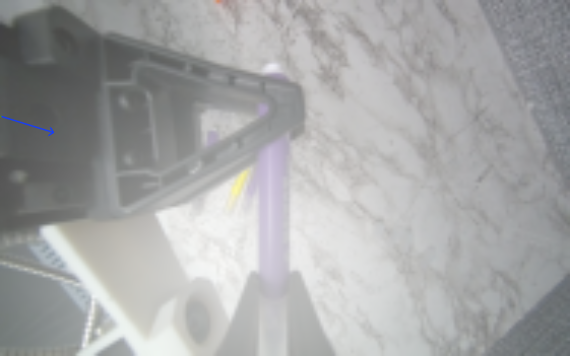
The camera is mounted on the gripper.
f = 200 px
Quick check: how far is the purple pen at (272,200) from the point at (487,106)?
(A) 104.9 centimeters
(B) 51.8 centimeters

B

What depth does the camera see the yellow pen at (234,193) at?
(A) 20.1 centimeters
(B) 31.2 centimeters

B

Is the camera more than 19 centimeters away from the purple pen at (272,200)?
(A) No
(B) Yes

A

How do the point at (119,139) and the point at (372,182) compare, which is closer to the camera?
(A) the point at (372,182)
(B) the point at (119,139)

B

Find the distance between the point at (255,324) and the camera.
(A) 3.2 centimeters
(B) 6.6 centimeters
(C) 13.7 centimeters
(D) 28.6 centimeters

B

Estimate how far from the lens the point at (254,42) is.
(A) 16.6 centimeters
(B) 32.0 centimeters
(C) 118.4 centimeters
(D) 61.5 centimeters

B

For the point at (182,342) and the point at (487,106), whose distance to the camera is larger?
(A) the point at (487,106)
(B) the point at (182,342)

A

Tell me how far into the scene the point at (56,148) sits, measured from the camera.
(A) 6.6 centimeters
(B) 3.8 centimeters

A

